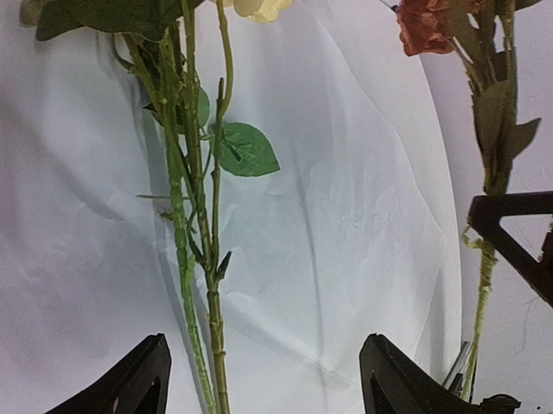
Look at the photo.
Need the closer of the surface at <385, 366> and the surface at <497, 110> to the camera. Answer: The surface at <385, 366>.
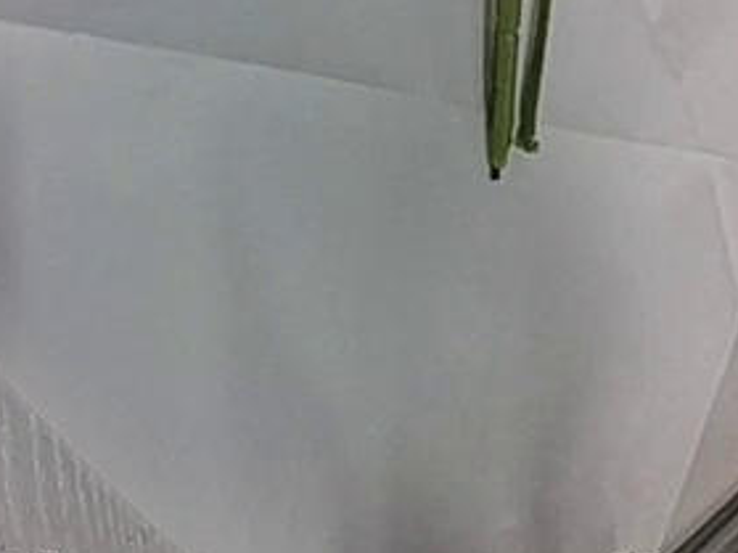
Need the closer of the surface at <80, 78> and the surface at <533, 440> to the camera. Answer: The surface at <80, 78>.
